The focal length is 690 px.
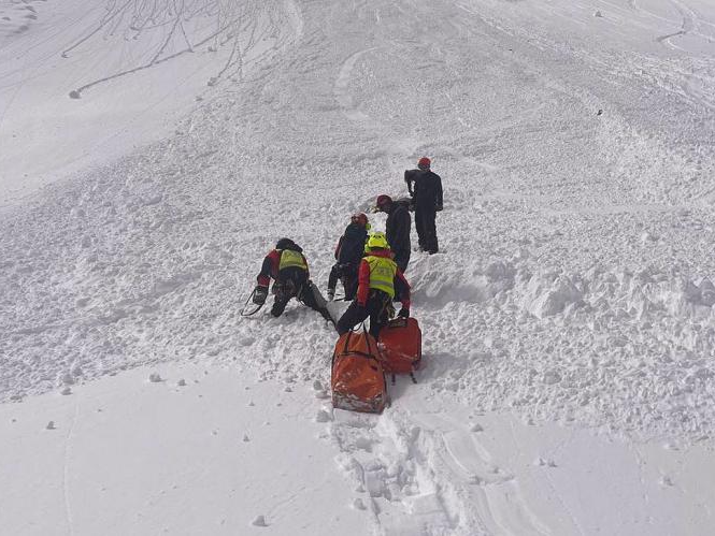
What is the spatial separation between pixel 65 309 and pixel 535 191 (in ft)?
25.2

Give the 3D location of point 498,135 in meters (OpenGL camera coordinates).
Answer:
(2.99, 2.81, -14.75)

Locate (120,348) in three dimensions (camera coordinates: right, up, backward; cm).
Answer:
(-270, -92, -791)

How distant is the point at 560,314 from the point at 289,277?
309 cm

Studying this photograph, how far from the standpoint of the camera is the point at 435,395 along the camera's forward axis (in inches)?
256

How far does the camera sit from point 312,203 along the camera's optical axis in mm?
12162

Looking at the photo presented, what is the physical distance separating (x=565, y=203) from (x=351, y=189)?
12.4 ft

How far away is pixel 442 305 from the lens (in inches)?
321

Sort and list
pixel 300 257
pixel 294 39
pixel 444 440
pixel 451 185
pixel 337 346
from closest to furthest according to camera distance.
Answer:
pixel 444 440, pixel 337 346, pixel 300 257, pixel 451 185, pixel 294 39

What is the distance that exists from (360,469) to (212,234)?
6.38m

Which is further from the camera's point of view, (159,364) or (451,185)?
(451,185)

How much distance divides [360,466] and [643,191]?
8.04 m

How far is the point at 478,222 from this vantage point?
10723 millimetres

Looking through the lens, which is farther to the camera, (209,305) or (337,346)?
(209,305)

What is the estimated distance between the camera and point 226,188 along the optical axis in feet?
42.8

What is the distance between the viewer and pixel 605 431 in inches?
229

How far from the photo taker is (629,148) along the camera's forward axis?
13.2 meters

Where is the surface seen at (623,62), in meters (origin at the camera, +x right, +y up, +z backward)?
(7.20, 5.56, -18.84)

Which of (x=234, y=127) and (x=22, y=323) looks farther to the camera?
(x=234, y=127)

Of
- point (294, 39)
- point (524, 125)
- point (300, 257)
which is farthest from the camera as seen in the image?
point (294, 39)

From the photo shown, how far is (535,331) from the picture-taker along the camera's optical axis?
23.9 ft

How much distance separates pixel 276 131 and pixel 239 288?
7.13 m

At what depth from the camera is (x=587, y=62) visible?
749 inches
